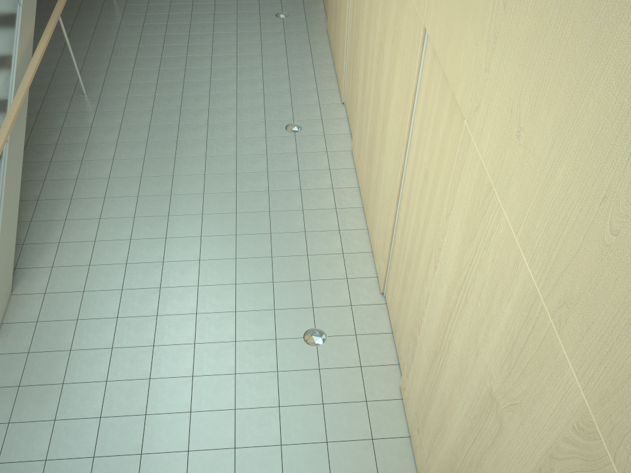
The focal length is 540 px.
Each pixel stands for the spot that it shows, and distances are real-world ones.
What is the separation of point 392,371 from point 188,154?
11.3 ft

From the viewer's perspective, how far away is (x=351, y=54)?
6373 millimetres

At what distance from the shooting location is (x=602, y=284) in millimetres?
1450

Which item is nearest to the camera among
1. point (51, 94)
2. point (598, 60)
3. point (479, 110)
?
point (598, 60)

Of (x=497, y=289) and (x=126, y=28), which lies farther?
(x=126, y=28)

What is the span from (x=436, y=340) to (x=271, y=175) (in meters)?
3.39

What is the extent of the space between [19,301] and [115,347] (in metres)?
1.03

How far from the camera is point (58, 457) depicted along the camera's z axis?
3.41 meters

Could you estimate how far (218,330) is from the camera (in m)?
4.31

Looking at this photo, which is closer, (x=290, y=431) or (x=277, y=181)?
(x=290, y=431)

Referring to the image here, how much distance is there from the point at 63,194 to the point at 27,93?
93 cm

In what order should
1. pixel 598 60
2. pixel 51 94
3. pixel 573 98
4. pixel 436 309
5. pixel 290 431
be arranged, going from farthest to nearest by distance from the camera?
pixel 51 94 → pixel 290 431 → pixel 436 309 → pixel 573 98 → pixel 598 60

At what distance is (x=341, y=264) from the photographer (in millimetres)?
4926

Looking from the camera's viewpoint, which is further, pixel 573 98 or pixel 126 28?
pixel 126 28

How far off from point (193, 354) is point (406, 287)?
5.61ft

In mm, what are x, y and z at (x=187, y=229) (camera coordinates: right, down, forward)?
(-1199, -50, 5271)

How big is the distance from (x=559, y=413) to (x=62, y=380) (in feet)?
11.7

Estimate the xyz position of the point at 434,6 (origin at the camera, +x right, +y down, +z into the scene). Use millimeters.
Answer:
(595, -1096, 3136)

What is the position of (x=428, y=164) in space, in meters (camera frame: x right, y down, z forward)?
(0.64, -0.39, 3.30)

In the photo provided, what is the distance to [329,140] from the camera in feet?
21.1

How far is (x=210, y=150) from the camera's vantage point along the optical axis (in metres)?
6.28

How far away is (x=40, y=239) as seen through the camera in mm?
5146

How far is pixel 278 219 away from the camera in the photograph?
5.40 metres
